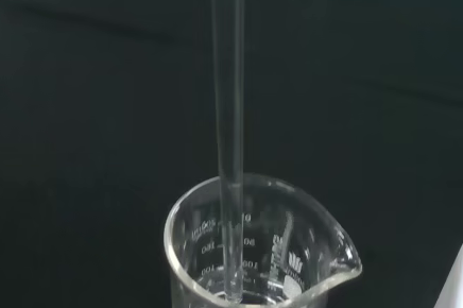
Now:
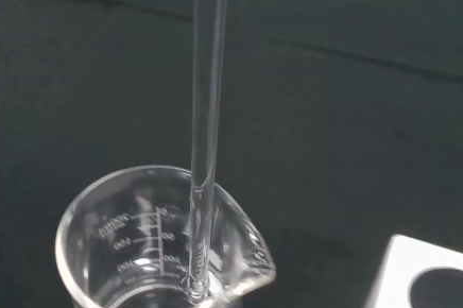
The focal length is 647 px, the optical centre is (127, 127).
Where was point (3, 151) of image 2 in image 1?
[74, 171]
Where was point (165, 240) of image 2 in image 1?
[245, 246]
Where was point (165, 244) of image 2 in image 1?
[245, 250]
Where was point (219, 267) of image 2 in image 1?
[299, 270]
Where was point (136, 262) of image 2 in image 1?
[217, 268]
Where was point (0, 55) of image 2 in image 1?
[64, 85]
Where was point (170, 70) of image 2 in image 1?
[225, 98]
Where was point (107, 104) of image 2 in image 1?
[168, 129]
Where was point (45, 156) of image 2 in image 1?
[114, 176]
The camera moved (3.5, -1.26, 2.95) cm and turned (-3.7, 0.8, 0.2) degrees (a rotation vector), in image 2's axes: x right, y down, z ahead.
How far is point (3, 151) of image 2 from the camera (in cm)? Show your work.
In image 1: (74, 171)
Lens distortion: small
With the camera's turn undone = (74, 171) rotated by (3.7, -0.8, -0.2) degrees = (65, 129)
Parallax in x = 65 - 3 = 62 px
Pixels from centre = 65 - 127 = -62 px
Depth = (focal length * move right - pixels from centre * move ahead) / parallax = (647 * 3.5 - (-62) * 2.95) / 62 = (2264.5 - (-182.9)) / 62 = 2447.4 / 62 = 39.5 cm
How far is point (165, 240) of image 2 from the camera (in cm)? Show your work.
In image 1: (245, 246)
Lens distortion: small
With the camera's turn undone = (245, 246) rotated by (3.7, -0.8, -0.2) degrees = (235, 203)
Parallax in x = 235 - 165 = 70 px
Pixels from centre = 235 - 127 = 108 px
Depth = (focal length * move right - pixels from centre * move ahead) / parallax = (647 * 3.5 - 108 * 2.95) / 70 = (2264.5 - 318.6) / 70 = 1945.9 / 70 = 27.8 cm
